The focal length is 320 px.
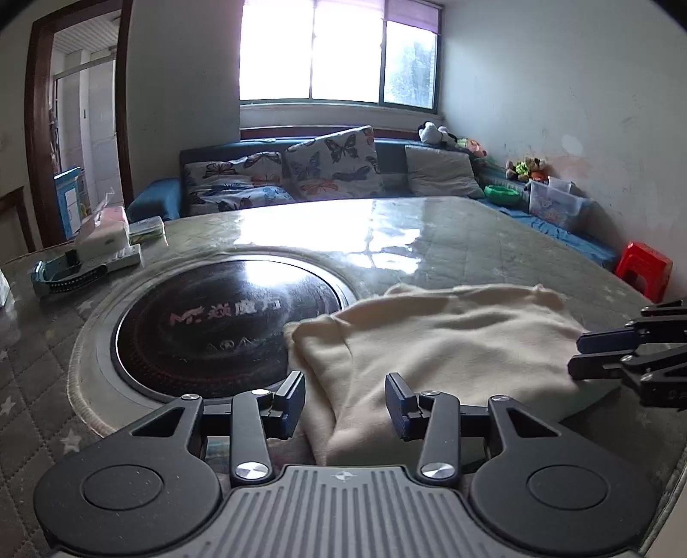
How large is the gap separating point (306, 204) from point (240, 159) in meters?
1.503

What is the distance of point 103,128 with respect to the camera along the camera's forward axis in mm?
2884

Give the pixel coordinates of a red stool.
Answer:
(643,268)

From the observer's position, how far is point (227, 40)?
1502mm

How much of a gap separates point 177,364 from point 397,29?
11.941 feet

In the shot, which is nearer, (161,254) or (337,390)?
(337,390)

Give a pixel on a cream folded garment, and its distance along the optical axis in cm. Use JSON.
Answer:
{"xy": [434, 344], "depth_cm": 22.2}

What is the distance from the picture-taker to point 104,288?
0.337m

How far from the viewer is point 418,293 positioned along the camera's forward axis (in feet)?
0.919

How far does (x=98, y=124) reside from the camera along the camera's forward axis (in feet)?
9.316

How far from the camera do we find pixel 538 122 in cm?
190.9

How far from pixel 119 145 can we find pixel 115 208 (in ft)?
6.080

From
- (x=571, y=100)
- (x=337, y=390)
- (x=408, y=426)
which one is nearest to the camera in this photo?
(x=408, y=426)

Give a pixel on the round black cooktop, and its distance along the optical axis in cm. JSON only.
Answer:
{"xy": [215, 327], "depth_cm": 29.1}

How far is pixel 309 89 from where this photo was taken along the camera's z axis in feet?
8.267

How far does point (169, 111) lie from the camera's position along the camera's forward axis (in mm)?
1620

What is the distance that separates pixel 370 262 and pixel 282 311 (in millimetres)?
143

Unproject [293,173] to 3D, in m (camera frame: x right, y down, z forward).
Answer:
(-0.332, -0.838, 1.955)

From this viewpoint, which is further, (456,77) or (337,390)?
(456,77)

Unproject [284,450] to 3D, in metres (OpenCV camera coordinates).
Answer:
(-0.037, 0.092, 0.180)
